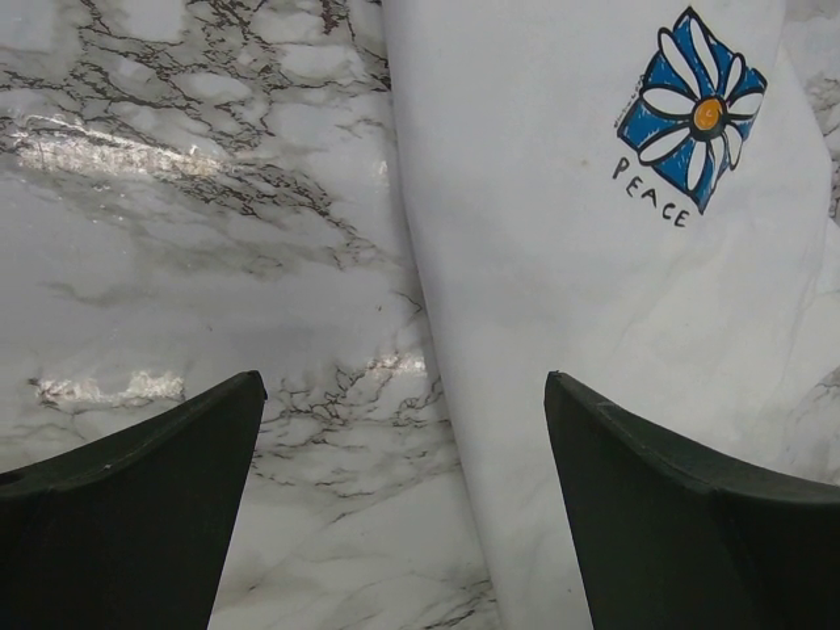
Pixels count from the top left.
How deep is the fabric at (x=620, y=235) relative to the fingertips, in the gripper's pointing direction? Use centimetres. A rough figure will do. Say it as you would aloud.
ten centimetres

does the gripper's pointing line pass within 4.5 centimetres of the fabric
no

